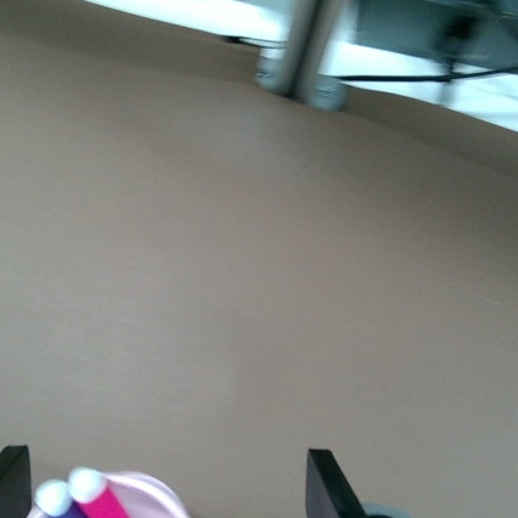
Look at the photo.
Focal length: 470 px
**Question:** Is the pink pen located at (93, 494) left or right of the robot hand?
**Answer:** left

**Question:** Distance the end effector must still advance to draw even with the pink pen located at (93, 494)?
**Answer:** 0.049 m

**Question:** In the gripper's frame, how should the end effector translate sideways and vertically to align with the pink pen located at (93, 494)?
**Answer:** 0.041 m left, 0.042 m down

